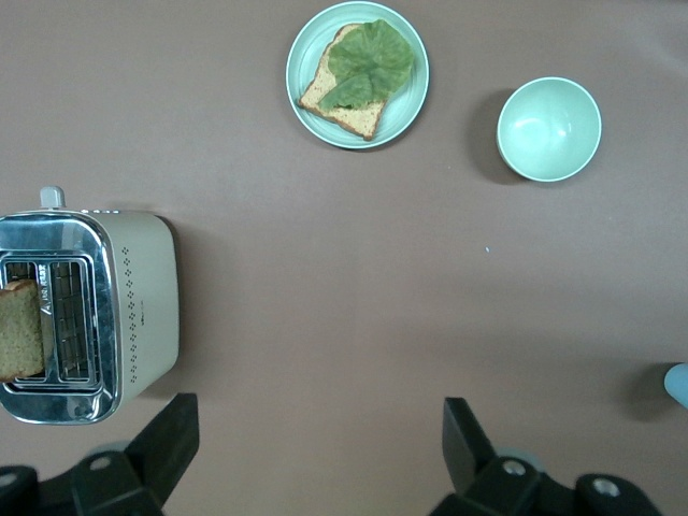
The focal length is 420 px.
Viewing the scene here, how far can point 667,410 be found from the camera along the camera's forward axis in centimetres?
63.0

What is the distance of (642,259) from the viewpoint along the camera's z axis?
0.607 m

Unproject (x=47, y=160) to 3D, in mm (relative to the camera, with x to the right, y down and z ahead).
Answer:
(-457, -156, 630)

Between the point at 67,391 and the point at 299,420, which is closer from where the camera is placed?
the point at 67,391

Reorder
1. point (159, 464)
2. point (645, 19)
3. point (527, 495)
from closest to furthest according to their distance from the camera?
point (527, 495), point (159, 464), point (645, 19)

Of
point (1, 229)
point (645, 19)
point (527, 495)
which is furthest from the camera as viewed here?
point (645, 19)

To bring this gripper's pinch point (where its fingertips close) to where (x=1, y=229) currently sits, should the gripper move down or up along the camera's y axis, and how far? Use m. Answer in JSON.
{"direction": "up", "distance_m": 0.099}

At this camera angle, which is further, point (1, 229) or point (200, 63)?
point (200, 63)

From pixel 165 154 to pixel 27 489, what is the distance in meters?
0.599

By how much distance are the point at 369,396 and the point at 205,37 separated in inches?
23.17

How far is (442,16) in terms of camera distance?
23.05 inches

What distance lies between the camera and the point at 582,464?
2.112ft

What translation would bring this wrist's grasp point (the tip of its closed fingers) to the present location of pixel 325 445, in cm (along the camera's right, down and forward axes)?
(-2.5, 22.8, 49.4)

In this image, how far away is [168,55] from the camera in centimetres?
60.6

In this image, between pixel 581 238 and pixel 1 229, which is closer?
pixel 1 229

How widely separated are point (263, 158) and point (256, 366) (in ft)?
1.042

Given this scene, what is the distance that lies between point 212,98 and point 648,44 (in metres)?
0.623

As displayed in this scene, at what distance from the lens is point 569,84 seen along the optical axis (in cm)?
54.1

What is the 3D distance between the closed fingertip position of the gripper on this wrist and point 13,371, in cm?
46.8

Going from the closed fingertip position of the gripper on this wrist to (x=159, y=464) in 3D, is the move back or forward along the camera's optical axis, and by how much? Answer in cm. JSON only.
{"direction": "back", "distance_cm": 4.3}

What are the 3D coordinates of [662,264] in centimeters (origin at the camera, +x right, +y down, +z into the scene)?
(46.4, 0.3, 60.7)

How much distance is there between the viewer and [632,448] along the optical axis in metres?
0.638

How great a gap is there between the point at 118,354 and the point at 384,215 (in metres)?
0.390

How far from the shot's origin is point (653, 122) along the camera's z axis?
58.7 cm

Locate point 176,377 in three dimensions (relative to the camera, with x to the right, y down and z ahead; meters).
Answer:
(-0.270, 0.183, 0.657)

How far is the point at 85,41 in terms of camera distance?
609 mm

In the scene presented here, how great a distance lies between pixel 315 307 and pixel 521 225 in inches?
12.99
